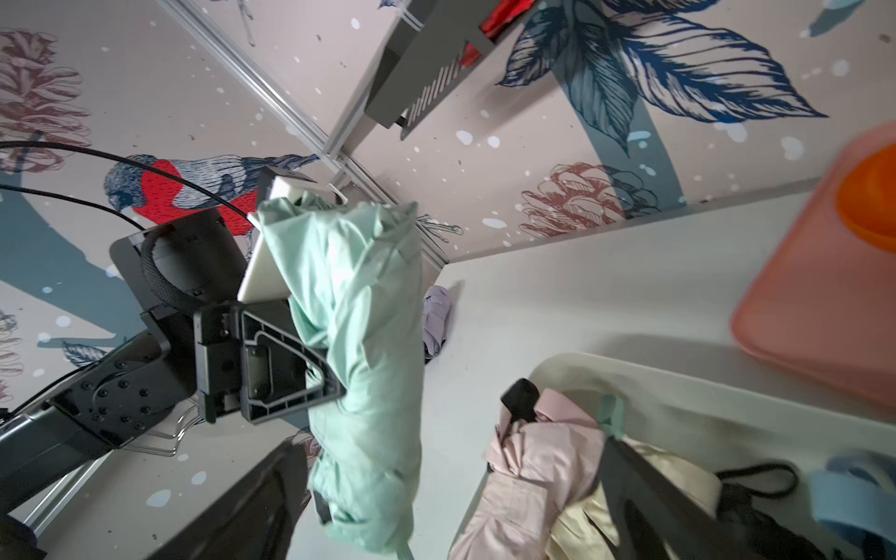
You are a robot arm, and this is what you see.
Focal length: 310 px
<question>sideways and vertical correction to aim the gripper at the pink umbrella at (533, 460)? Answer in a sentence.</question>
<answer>Go 6.8 cm to the right and 15.3 cm down.</answer>
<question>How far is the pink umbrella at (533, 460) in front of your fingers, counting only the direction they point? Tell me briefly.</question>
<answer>Roughly 10.6 cm ahead of the tips.</answer>
